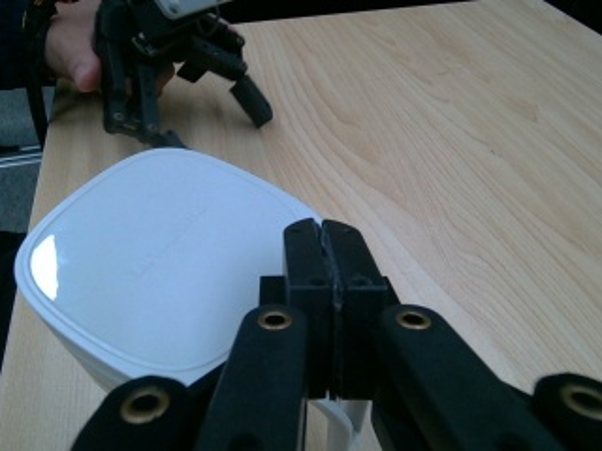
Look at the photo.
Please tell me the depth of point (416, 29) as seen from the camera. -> Looks like 476 millimeters.
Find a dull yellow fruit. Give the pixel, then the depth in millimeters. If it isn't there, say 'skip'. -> skip
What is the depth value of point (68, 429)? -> Roughly 191 millimeters from the viewpoint.
